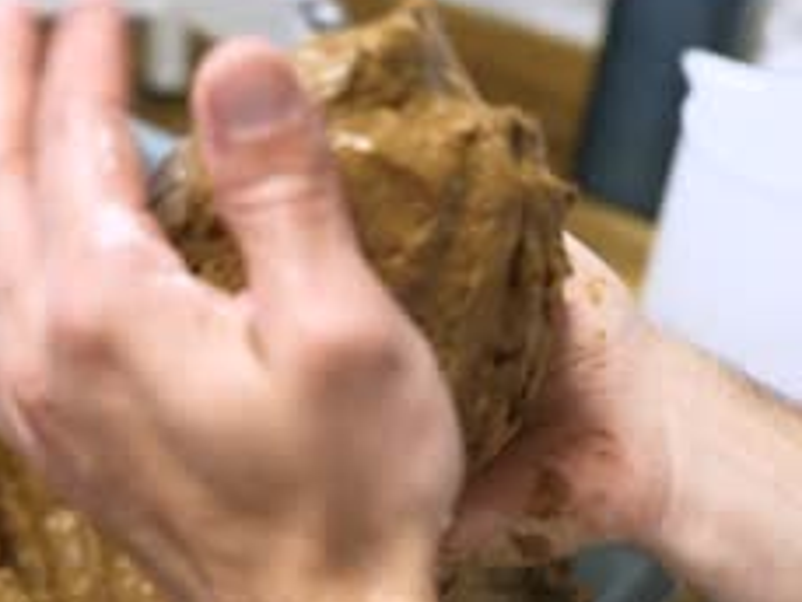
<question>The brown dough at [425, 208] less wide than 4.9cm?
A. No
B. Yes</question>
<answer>A</answer>
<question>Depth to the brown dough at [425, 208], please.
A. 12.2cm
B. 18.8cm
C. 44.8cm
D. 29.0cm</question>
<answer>C</answer>
